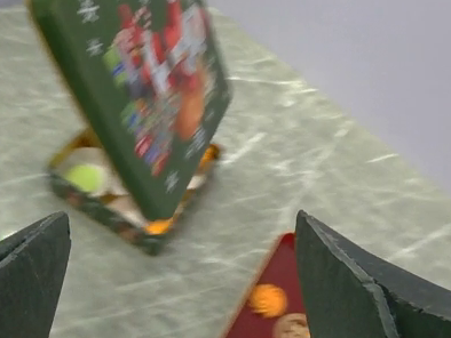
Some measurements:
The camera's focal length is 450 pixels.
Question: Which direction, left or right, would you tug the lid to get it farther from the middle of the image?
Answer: left

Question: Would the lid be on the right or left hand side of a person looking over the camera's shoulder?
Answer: left

